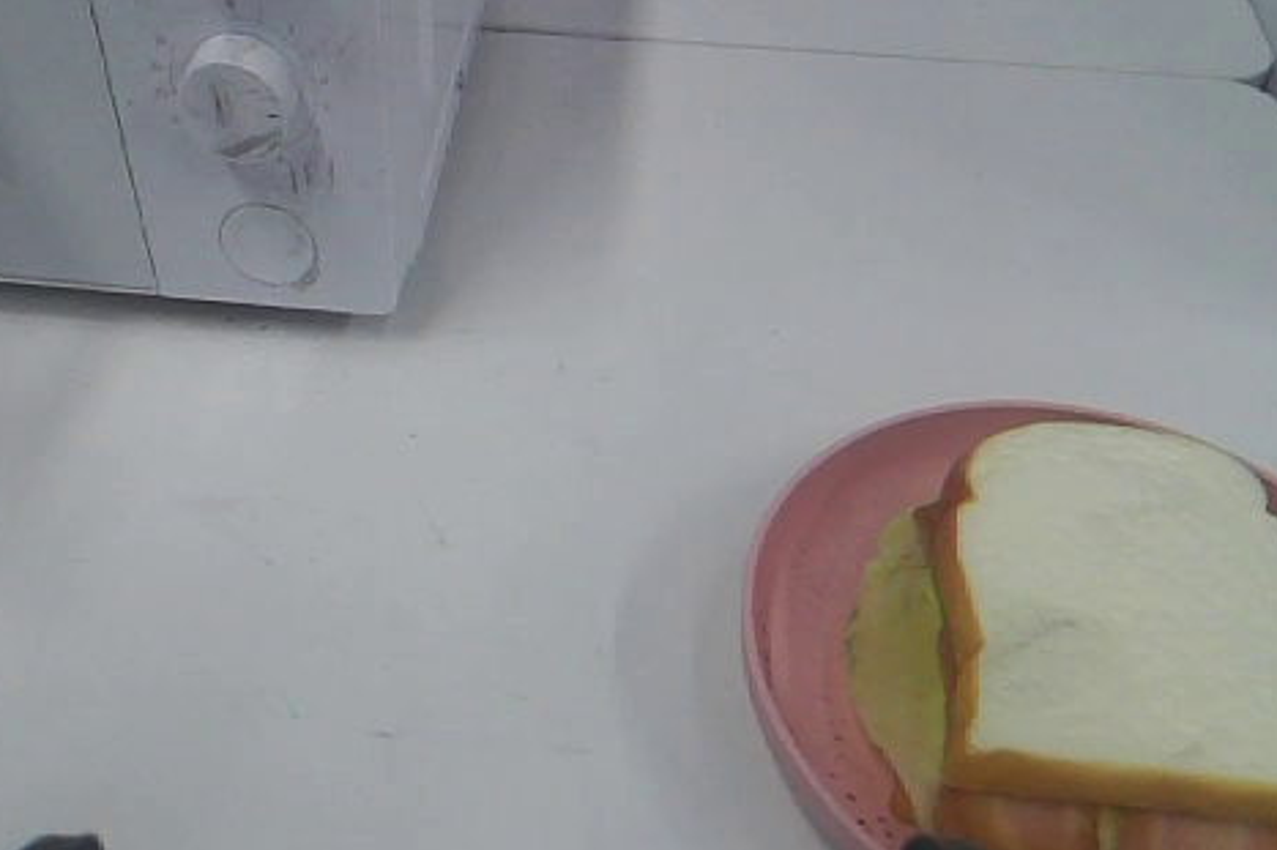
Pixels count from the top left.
1. If this image were displayed normally, would the round button seen at [266, 241] show up on the left or right half?
Left.
2. Seen from the camera, which direction should I sweep my arm to get from the sandwich over to the round button seen at [266, 241]: left or right?
Left.
3. To group a napkin with the microwave seen at [181, 138], which side of the photo, left or right, should it be placed on?
Left.
4. To keep the sandwich in the shot while discarding one half, right or left, which half goes?
Left.
